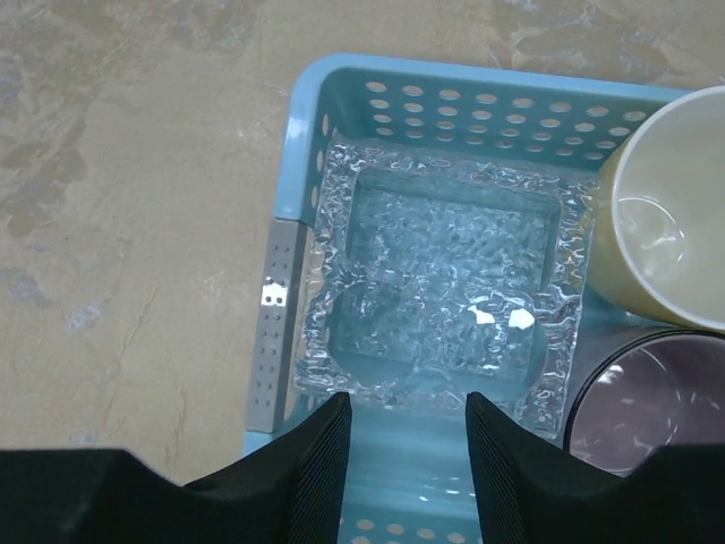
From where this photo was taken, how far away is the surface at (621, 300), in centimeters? 17.9
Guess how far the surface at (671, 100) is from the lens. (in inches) 6.6
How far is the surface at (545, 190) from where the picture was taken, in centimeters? 25.2
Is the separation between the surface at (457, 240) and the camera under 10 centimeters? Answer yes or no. no
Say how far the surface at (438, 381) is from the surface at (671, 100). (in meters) 0.166
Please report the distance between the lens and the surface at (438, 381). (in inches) 10.1
